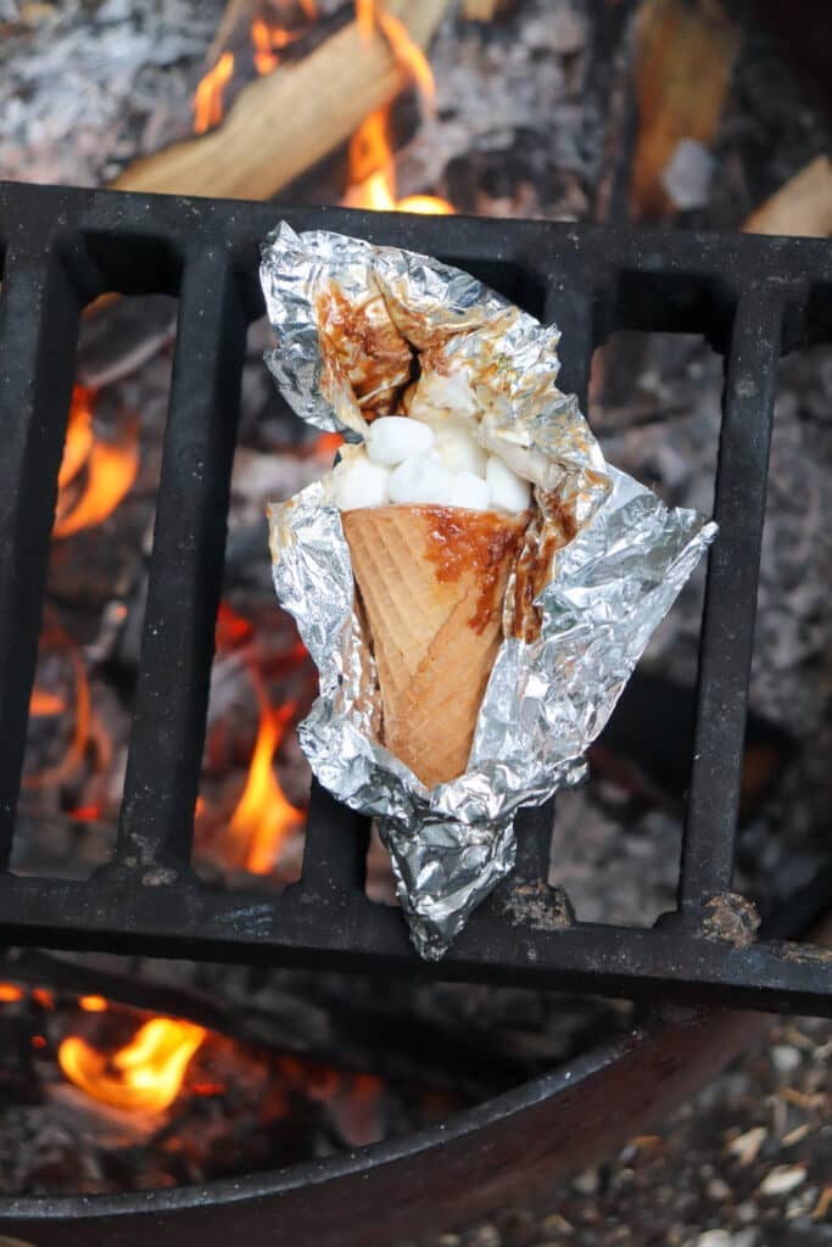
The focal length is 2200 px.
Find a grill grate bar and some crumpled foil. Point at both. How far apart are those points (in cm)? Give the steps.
Grill grate bar: pixel (730, 598), depth ~ 66.7 cm
Crumpled foil: pixel (575, 591), depth ~ 63.2 cm
Difference in the image plane ~ 5.0 cm
Depth difference = 66.7 - 63.2 = 3.5 cm
Total distance = sqrt(difference in the image plane**2 + depth difference**2) = sqrt(5.0**2 + 3.5**2) = 6.1 cm
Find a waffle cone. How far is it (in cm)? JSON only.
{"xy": [431, 621], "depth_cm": 63.8}
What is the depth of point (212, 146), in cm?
83.4
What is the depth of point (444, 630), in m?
0.637
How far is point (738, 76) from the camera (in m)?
0.906
